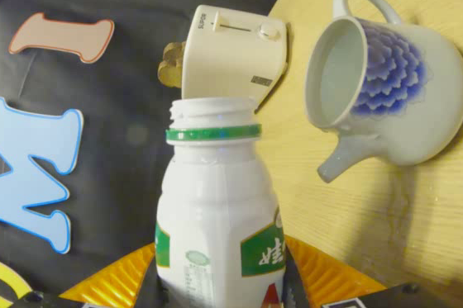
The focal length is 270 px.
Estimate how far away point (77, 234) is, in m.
0.502
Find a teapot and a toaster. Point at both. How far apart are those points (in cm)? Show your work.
Teapot: at (389, 84), depth: about 8.9 cm
Toaster: at (232, 51), depth: about 39.3 cm
Gap in the image plane: about 12.1 cm
Depth gap = 39.3 - 8.9 = 30.4 cm
Distance = sqrt(gap in the image plane^2 + depth gap^2) = sqrt(12.1^2 + 30.4^2) = 32.7 cm
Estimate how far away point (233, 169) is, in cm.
9.7
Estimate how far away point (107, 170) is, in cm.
54.7
